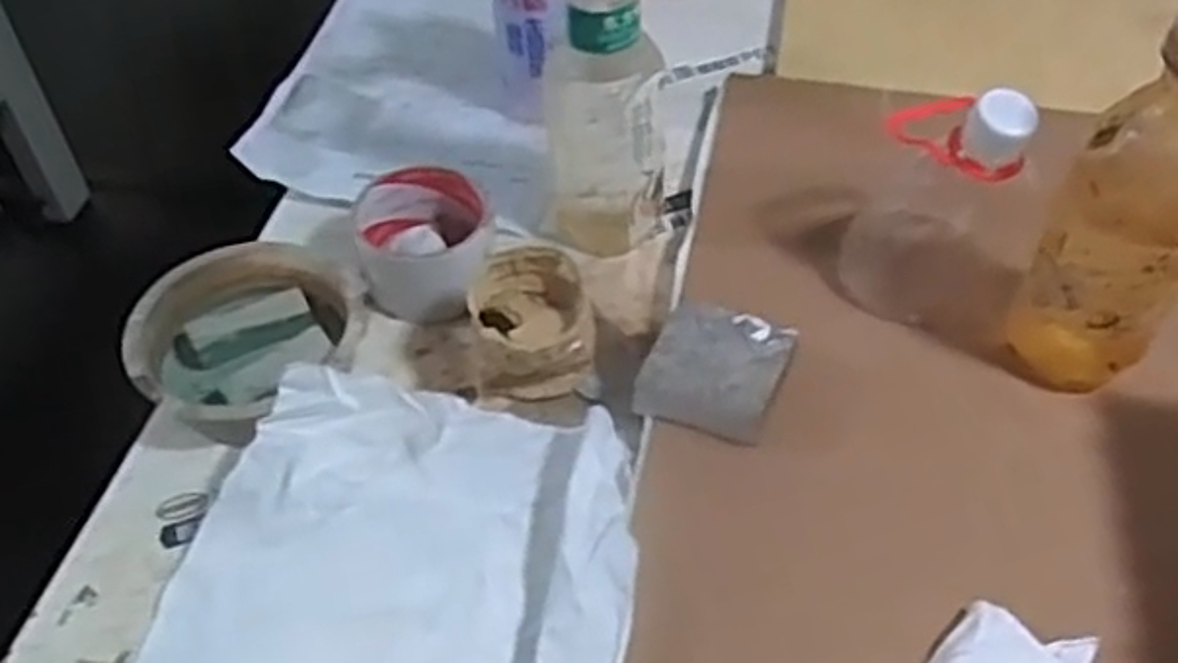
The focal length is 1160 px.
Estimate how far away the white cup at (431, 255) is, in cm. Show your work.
Opposite edges: (421, 165), (421, 324)
Actual size: about 9.3 cm
Size in pixels = 324 - 165 = 159 px
Distance = focal length * actual size / size in pixels = 1160 * 9.3 / 159 = 67.8 cm
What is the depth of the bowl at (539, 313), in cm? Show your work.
Opposite edges: (531, 244), (531, 401)
Actual size: about 8.6 cm
Size in pixels = 401 - 244 = 157 px
Distance = focal length * actual size / size in pixels = 1160 * 8.6 / 157 = 63.5 cm
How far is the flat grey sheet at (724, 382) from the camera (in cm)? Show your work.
Opposite edges: (650, 350), (777, 387)
Actual size: about 7.0 cm
Size in pixels = sqrt((777 - 650)^2 + (387 - 350)^2) = 132 px
Distance = focal length * actual size / size in pixels = 1160 * 7.0 / 132 = 61.5 cm
